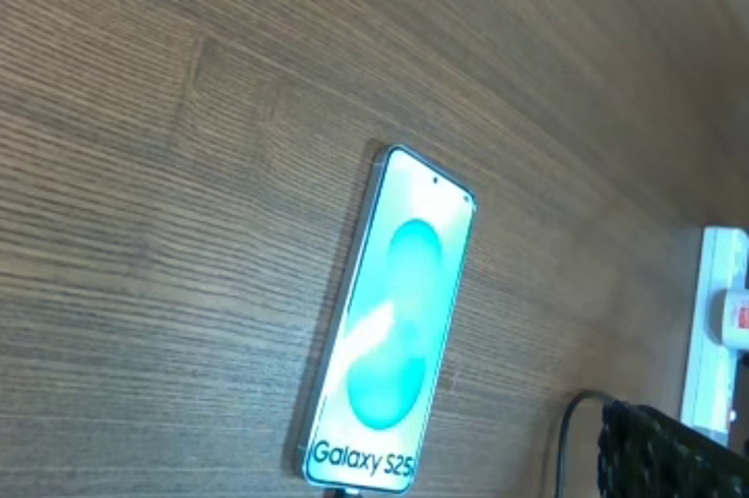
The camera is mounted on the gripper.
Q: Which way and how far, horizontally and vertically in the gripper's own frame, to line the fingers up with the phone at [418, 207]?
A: The gripper should go 55 mm to the right and 67 mm down.
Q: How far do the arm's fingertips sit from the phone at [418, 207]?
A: The phone at [418, 207] is 220 mm away.
